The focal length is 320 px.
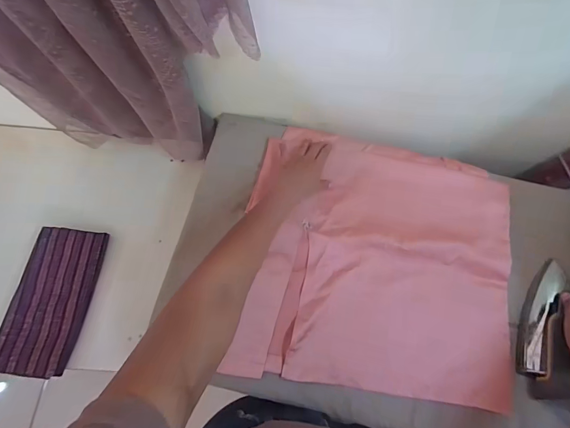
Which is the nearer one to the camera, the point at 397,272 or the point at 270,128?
the point at 397,272

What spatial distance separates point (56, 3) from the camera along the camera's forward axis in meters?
0.37

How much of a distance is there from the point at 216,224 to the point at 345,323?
297 millimetres

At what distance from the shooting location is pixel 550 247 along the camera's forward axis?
22.27 inches

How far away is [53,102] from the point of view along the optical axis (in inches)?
24.48

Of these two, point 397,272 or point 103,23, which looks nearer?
point 103,23

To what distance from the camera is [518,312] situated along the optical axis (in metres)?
0.54

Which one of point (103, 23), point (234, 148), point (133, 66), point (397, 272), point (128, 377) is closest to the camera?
point (128, 377)

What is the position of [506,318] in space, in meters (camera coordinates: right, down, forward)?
(0.377, 0.176, 0.528)

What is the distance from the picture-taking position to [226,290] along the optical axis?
34.7 cm

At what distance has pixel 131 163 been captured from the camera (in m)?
0.75

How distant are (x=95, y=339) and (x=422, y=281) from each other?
644 mm

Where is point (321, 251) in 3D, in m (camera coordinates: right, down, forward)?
(0.067, 0.064, 0.572)

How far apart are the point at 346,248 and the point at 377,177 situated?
6.12 inches

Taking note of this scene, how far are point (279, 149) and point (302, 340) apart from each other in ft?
1.10

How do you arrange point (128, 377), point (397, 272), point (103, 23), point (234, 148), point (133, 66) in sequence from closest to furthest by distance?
point (128, 377), point (103, 23), point (133, 66), point (397, 272), point (234, 148)

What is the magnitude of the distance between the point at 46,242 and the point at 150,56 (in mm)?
488

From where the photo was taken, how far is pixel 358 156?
0.63m

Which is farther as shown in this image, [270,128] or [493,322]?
[270,128]

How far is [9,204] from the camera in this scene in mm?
1339

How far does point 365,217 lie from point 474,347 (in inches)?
10.51

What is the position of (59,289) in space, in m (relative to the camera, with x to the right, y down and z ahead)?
(-0.442, 0.146, 0.684)

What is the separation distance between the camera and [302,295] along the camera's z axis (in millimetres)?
554
